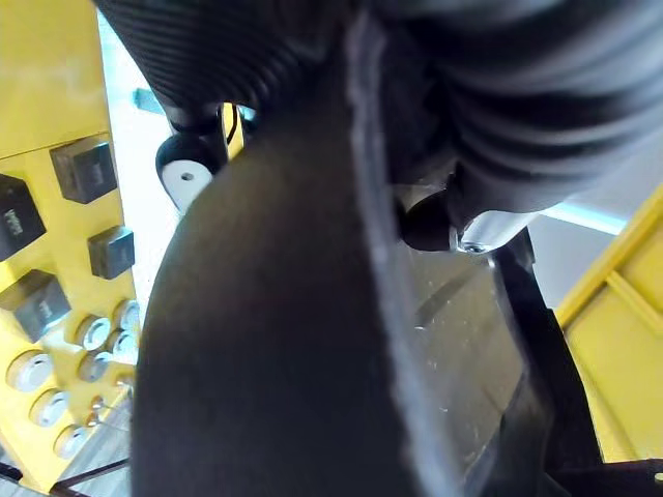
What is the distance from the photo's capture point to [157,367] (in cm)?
8.0

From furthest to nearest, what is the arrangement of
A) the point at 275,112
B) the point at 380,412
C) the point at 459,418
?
the point at 459,418, the point at 275,112, the point at 380,412

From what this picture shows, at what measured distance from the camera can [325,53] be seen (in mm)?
65

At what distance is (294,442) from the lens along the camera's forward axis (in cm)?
6.8

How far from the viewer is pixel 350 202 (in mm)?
66

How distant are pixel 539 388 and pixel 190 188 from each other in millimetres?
154

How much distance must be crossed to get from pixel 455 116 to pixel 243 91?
1.90 inches

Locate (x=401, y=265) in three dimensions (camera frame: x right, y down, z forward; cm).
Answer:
(2.2, 0.3, 10.7)

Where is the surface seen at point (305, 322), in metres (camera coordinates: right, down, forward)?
(-0.007, 0.013, 0.062)

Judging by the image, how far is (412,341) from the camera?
10.3 cm

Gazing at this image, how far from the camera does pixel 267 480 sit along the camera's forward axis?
0.07 meters

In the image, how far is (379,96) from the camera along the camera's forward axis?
0.221ft

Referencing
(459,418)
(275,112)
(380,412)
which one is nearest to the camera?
(380,412)

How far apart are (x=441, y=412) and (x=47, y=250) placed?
2.366 ft

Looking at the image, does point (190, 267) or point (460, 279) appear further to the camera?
point (460, 279)

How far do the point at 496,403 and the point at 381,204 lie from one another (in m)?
0.09

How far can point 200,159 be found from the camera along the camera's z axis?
0.313ft

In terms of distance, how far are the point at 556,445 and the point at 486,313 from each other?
5.3 centimetres

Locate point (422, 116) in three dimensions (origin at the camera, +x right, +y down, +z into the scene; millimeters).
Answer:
(19, -31, 69)

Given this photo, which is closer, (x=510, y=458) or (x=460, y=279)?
(x=510, y=458)

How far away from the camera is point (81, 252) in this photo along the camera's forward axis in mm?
620

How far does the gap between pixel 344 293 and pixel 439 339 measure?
0.225 feet
